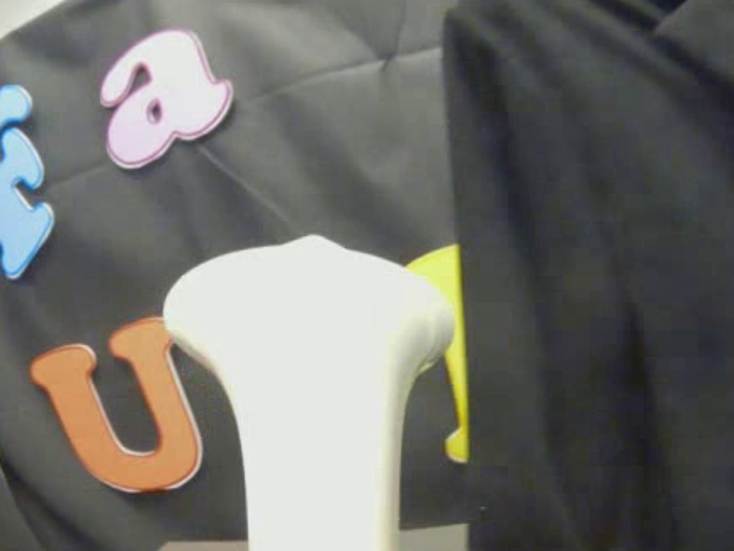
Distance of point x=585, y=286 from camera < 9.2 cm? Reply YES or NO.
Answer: NO
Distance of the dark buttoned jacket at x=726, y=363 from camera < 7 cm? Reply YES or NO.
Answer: NO
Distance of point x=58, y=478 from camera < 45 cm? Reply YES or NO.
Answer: NO
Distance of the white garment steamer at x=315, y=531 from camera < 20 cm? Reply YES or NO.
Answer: YES
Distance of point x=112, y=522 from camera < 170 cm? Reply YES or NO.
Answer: YES
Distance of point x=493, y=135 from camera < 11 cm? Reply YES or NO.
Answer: NO
